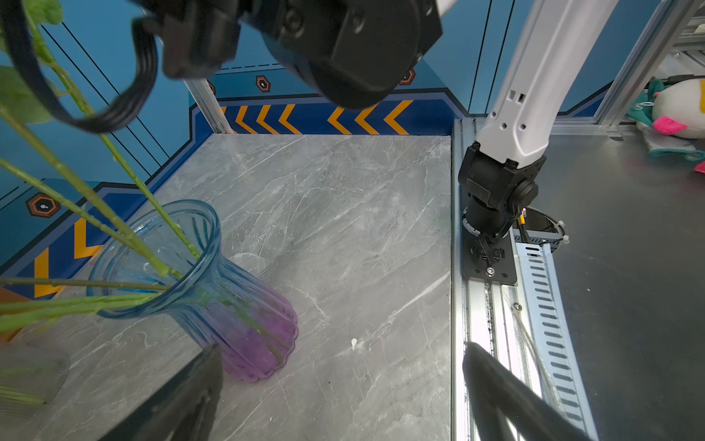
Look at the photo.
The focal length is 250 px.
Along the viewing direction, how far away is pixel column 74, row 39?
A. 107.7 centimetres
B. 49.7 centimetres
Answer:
B
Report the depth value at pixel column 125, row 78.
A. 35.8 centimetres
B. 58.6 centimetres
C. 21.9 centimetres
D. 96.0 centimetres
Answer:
B
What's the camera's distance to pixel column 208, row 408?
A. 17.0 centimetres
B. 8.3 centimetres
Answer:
B
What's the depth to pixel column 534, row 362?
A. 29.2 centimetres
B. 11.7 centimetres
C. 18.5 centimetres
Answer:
A
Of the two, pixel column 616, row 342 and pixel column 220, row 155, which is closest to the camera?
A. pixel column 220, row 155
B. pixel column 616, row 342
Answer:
B
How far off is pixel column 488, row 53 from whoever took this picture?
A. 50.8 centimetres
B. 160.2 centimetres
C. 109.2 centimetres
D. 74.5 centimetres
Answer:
A
